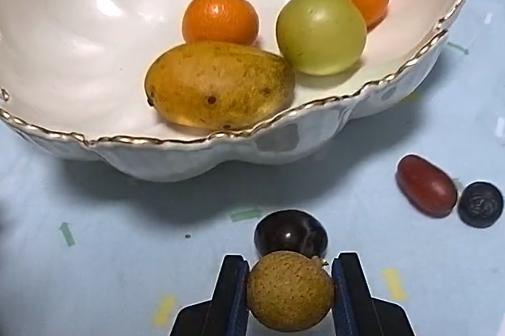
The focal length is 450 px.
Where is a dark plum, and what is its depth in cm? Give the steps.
Position in the image: (291, 231)
Endpoints: (255, 233), (326, 234)
Span in the image = √((326 - 255)² + (234 - 233)²) = 71 px
Actual span ≈ 2.8 cm
Distance = focal length × actual span / span in the image = 450 × 2.8 / 71 = 17.7 cm
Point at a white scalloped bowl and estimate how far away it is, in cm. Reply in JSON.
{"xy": [107, 14], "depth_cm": 29.9}
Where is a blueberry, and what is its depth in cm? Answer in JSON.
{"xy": [481, 203], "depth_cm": 18.3}
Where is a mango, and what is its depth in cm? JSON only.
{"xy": [220, 82], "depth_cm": 20.5}
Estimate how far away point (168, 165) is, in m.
0.160
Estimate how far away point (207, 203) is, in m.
0.206
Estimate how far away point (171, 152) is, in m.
0.148
